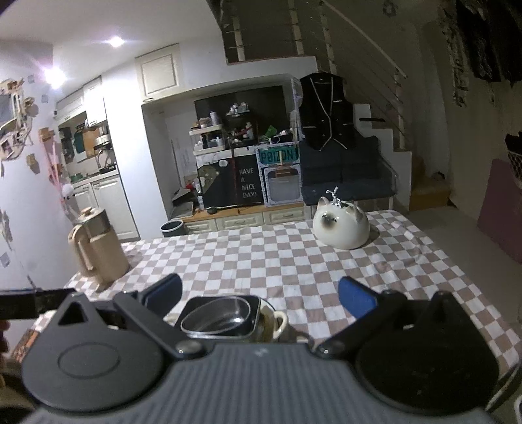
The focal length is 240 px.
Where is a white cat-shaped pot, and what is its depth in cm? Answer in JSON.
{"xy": [341, 225], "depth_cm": 61.6}
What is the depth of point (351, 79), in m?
1.84
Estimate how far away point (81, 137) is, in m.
2.44
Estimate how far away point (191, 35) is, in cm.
157.0
